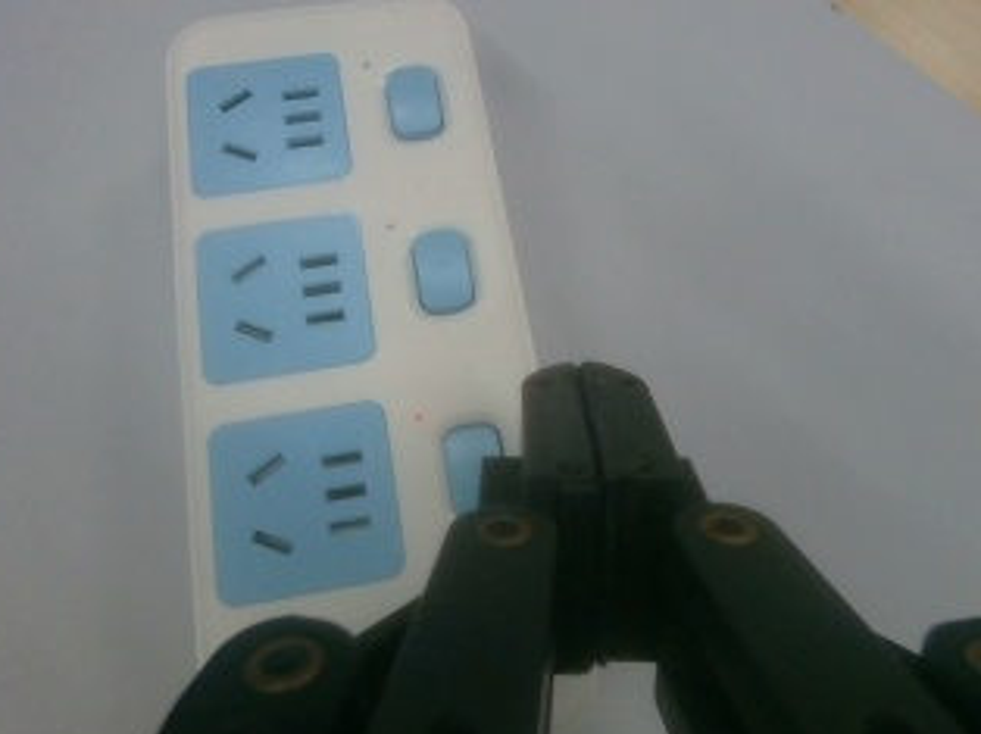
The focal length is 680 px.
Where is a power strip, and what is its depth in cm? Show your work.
Position in the image: (354, 348)
Opposite edges: (179, 336), (522, 317)
Size in pixels = sqrt((522 - 179)^2 + (336 - 317)^2) = 344 px
Actual size ≈ 6.9 cm
Depth = focal length * actual size / size in pixels = 680 * 6.9 / 344 = 13.6 cm
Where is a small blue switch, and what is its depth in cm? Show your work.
Position in the image: (413, 85)
Opposite edges: (388, 103), (438, 103)
Size in pixels = 438 - 388 = 50 px
Actual size ≈ 1.1 cm
Depth = focal length * actual size / size in pixels = 680 * 1.1 / 50 = 15.0 cm
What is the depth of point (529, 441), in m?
0.088
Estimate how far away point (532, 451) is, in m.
0.086
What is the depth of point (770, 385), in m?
0.171
